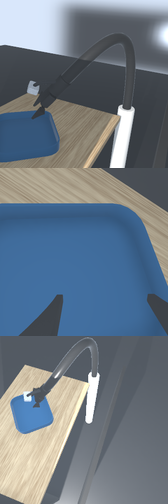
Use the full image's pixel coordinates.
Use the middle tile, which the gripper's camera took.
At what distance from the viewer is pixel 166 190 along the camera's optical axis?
5.763 feet

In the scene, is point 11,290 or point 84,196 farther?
point 84,196

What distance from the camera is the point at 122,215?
26.6cm

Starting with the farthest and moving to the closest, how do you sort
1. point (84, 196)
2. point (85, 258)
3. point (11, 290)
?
point (84, 196) > point (85, 258) > point (11, 290)

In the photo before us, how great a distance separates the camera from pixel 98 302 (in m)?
0.210

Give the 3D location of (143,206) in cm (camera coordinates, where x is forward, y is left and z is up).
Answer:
(31.7, -14.4, 11.1)

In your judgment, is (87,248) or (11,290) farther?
(87,248)

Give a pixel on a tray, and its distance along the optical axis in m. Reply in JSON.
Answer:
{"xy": [67, 263], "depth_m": 0.221}

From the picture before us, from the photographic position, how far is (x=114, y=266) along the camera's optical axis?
0.239 m

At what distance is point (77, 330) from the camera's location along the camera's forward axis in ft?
0.622

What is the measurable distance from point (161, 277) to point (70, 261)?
154mm

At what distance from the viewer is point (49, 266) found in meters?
0.212

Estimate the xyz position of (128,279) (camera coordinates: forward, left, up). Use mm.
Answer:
(237, -81, -50)

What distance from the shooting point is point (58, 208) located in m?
0.223

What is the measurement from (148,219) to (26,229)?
0.268 meters

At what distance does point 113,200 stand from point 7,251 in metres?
0.244

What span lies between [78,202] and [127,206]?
0.386 feet

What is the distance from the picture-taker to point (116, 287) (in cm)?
22.7
